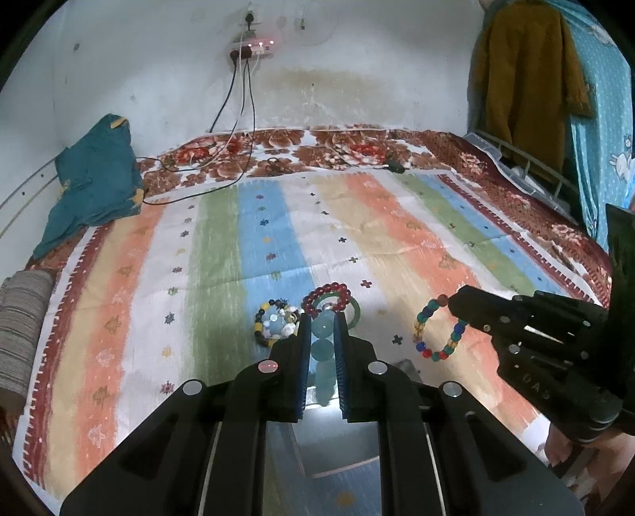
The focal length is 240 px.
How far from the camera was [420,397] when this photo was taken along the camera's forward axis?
0.068 m

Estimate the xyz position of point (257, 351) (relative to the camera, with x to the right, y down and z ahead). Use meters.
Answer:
(-0.087, 0.121, 0.307)

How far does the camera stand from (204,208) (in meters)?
0.566

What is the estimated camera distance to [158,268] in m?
0.403

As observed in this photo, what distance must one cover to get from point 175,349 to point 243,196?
447mm

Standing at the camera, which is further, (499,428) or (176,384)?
(176,384)

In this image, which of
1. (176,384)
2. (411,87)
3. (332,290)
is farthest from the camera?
(411,87)

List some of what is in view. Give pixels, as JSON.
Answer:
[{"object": "pale blue bead bracelet", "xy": [322, 349]}, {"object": "dark red bead bracelet", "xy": [328, 292]}, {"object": "striped roll", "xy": [20, 318]}, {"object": "green bangle", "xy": [353, 312]}, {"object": "teal cloth", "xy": [91, 187]}]

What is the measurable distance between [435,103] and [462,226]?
822 millimetres

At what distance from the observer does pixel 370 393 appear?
0.071m

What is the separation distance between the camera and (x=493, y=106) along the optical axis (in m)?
0.785

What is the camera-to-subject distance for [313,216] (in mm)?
552

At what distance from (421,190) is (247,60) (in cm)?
75.3

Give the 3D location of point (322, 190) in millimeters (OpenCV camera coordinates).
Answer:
(1, -199, 658)

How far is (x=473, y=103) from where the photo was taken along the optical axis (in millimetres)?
943

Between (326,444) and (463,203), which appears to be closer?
(326,444)

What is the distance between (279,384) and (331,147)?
0.921m

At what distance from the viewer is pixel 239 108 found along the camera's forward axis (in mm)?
792
